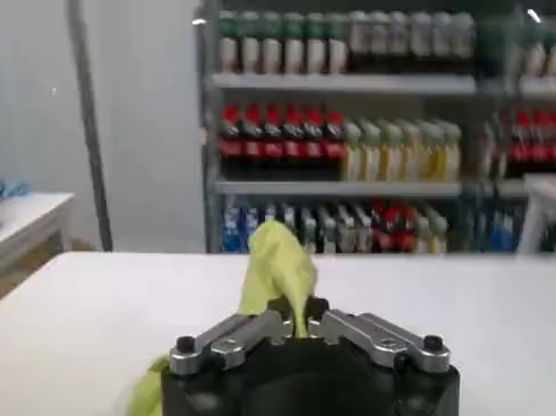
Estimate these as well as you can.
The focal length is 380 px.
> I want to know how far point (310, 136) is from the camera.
Roughly 51.5 in.
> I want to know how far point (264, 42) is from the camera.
Roughly 48.2 in.
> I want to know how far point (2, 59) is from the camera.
Roughly 66.4 in.
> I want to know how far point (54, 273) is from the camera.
Roughly 22.6 in.
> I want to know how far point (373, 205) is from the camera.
Roughly 58.5 in.
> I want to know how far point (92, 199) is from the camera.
Roughly 74.8 in.
